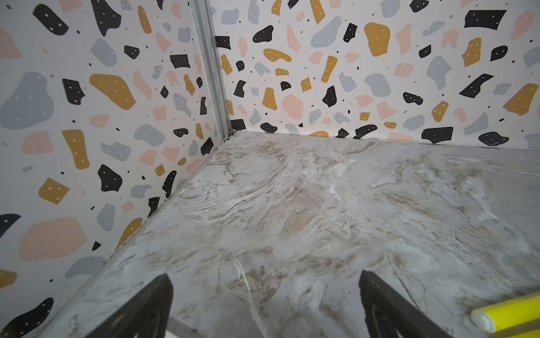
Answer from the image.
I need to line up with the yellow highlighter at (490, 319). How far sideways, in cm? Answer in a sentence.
The lateral move that lines the hand up with the yellow highlighter at (490, 319) is 18.6 cm to the right.
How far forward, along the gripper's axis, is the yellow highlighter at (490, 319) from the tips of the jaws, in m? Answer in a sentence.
In the gripper's forward direction, the gap from the tips to the yellow highlighter at (490, 319) measures 0.027 m.
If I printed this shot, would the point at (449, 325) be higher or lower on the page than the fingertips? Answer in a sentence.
In the shot, the point at (449, 325) appears lower than the fingertips.
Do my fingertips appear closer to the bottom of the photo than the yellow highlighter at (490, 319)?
No.
